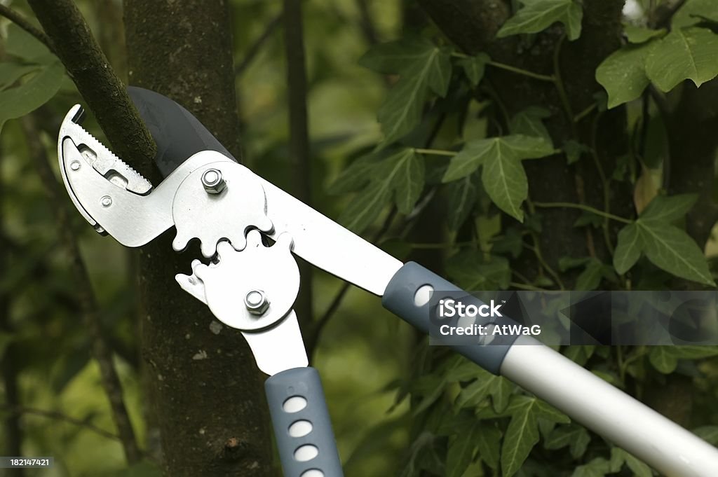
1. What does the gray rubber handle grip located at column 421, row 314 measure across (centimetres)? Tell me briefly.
I'd say 3.5 cm.
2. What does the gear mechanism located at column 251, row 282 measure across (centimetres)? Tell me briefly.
I'd say 6.2 cm.
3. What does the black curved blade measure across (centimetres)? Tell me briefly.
I'd say 3.9 cm.
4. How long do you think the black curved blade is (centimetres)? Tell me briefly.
8.4 cm or so.
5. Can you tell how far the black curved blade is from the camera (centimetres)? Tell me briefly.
The black curved blade sits about 80.0 cm away.
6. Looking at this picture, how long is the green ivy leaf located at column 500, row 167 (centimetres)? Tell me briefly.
I'd say 7.8 cm.
